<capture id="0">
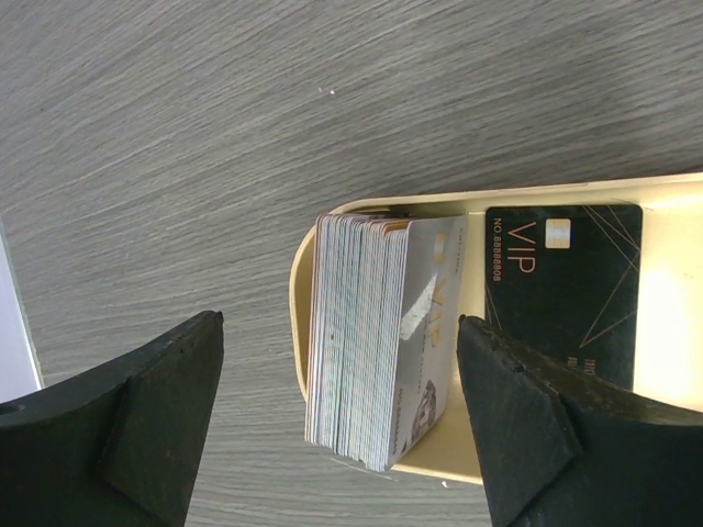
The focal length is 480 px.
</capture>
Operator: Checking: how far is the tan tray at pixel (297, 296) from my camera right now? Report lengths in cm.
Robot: 18.9
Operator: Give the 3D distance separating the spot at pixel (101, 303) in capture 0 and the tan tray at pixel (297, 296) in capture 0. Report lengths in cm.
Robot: 18.4
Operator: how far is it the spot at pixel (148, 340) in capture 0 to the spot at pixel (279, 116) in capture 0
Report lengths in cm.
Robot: 16.1
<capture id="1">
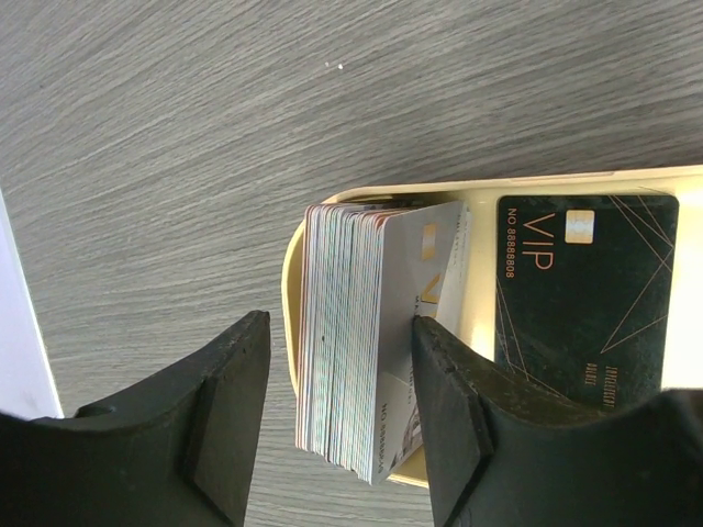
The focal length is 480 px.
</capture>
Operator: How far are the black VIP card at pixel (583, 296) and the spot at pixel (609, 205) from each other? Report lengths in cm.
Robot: 3.2
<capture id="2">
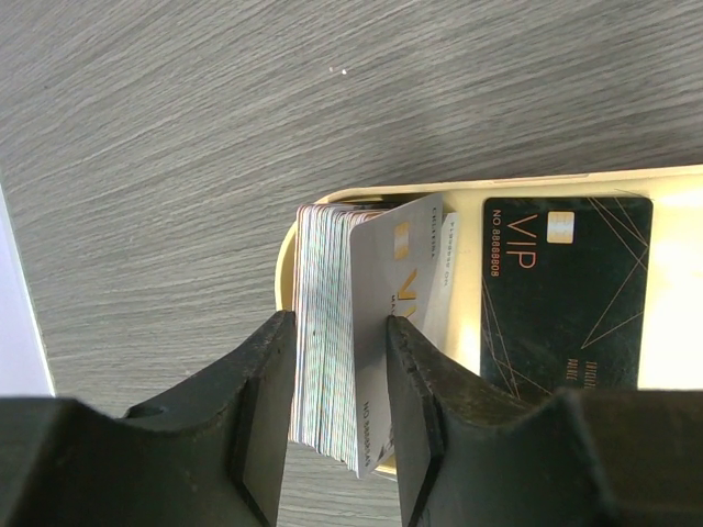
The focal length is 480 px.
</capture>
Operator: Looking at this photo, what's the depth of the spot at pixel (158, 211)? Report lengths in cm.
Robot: 26.6
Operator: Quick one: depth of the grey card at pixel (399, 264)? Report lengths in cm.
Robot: 15.6
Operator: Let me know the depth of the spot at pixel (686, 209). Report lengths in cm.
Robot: 15.2
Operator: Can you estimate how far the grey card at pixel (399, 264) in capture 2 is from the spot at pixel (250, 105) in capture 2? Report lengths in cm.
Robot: 12.1
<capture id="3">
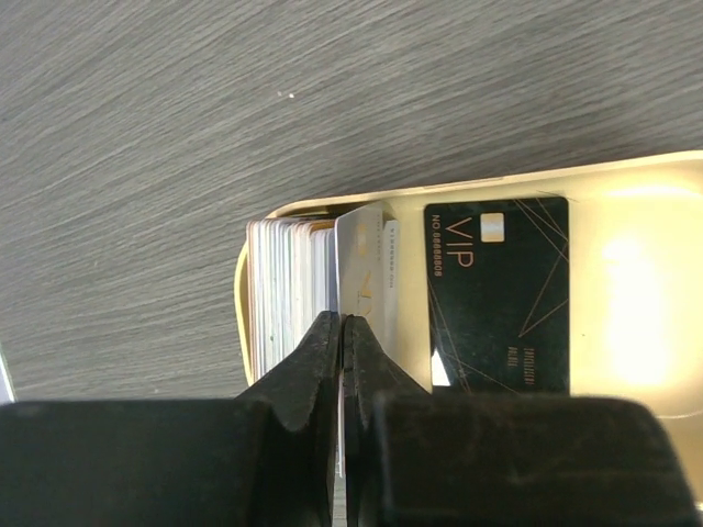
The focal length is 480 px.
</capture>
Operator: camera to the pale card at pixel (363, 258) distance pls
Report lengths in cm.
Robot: 16.2
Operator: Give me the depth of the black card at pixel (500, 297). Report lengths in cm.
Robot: 18.1
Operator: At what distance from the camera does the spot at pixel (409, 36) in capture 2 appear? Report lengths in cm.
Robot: 18.6
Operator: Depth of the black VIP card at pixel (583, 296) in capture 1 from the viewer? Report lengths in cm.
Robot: 16.2
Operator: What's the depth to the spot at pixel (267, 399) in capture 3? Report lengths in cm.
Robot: 8.0
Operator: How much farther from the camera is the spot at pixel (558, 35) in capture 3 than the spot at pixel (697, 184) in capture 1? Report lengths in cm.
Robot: 2.7
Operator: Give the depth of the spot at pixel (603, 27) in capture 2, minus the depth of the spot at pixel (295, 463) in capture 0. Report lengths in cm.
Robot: -9.7
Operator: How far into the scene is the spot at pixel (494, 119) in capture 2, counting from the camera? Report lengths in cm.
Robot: 17.6
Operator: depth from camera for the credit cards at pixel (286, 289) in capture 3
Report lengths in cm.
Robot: 15.4
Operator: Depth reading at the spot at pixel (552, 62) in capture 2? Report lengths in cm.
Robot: 16.5
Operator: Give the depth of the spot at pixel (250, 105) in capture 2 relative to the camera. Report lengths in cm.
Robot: 22.6
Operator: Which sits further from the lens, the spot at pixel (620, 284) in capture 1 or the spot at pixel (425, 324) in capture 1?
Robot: spot at pixel (620, 284) in capture 1
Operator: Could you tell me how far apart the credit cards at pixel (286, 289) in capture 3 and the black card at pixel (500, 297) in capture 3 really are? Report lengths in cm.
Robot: 8.2
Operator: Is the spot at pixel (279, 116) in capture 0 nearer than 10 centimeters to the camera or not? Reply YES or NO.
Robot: NO
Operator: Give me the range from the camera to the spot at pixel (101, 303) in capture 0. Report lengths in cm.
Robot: 30.6
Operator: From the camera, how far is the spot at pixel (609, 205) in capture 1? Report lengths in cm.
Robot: 15.3
